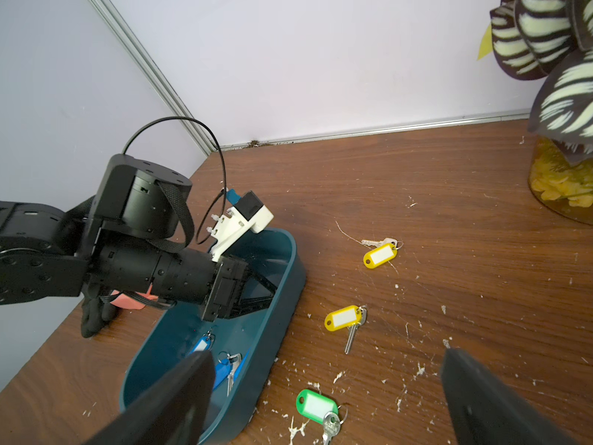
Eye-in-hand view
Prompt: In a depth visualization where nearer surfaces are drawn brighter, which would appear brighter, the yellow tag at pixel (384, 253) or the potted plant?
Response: The potted plant.

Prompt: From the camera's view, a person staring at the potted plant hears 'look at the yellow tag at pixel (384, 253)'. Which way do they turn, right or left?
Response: Left.

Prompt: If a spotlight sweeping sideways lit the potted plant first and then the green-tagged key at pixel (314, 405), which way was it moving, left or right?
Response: Left.

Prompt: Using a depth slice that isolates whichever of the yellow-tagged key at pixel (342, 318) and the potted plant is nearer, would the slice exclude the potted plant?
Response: No.

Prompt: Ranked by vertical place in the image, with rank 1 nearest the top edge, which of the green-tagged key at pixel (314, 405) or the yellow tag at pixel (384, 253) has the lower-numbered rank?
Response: The yellow tag.

